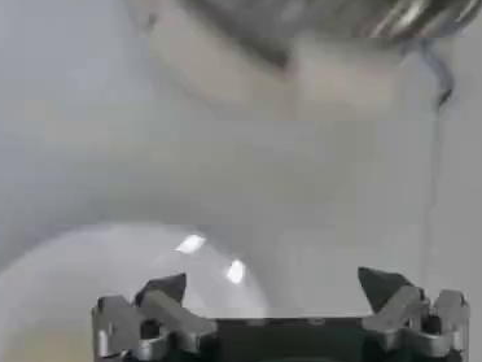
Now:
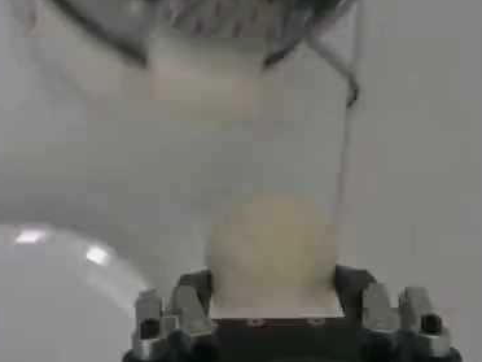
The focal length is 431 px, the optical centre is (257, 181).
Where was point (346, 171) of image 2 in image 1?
[438, 172]
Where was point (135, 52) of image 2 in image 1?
[269, 53]
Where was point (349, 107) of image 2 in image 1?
[440, 105]
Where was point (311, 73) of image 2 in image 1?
[403, 71]
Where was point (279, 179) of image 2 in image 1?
[373, 179]
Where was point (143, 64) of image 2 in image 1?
[278, 65]
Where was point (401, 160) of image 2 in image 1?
out of view
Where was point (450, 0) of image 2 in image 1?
out of view
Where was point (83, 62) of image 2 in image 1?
[203, 63]
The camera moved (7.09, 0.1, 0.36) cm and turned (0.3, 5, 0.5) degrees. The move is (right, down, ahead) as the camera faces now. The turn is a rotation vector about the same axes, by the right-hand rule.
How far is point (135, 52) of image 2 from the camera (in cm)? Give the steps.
In image 1: (269, 53)
Lens distortion: small
With the camera's turn undone = (269, 53) rotated by (-0.3, -5, -0.5) degrees = (230, 55)
Shift in x = 230 − 135 = 95 px
Pixels from centre = 230 − 257 = -27 px
Depth = (focal length × move right − pixels from centre × move ahead) / shift = (431 × 7.09 − (-27) × 0.36) / 95 = (3055.79 − (-9.72)) / 95 = 3065.51 / 95 = 32.3 cm
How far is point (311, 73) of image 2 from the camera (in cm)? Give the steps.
In image 1: (403, 71)
Lens distortion: small
With the camera's turn undone = (403, 71) rotated by (-0.3, -5, -0.5) degrees = (361, 75)
Shift in x = 361 − 311 = 50 px
Pixels from centre = 361 − 257 = 104 px
Depth = (focal length × move right − pixels from centre × move ahead) / shift = (431 × 7.09 − 104 × 0.36) / 50 = (3055.79 − 37.44) / 50 = 3018.35 / 50 = 60.4 cm
